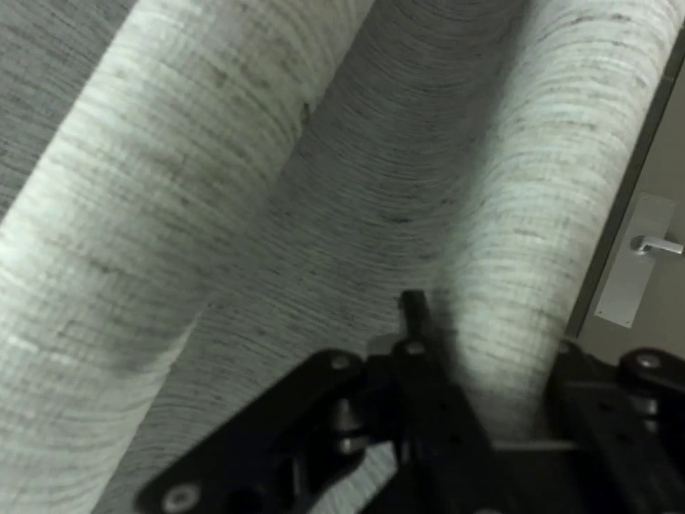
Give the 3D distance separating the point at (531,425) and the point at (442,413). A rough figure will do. 4cm
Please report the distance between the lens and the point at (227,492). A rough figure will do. 8cm
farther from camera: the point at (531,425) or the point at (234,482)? The point at (531,425)
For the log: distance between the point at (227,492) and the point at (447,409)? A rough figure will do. 4cm
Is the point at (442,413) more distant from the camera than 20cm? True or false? False
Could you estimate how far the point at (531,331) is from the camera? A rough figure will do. 12cm
